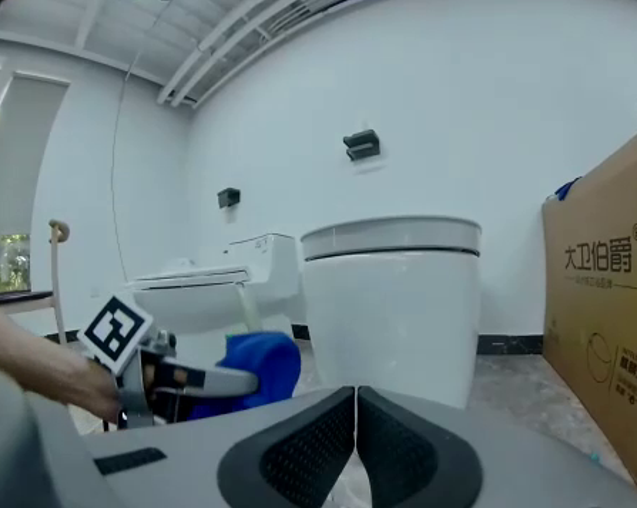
**So how far is pixel [549, 198] from pixel [338, 266] in mm?**
approx. 981 mm

**hey which is further back, pixel [549, 198] or pixel [412, 103]**
pixel [412, 103]

**Where along the depth axis is pixel [529, 138], counting from the camera in mm?**
approx. 649 mm

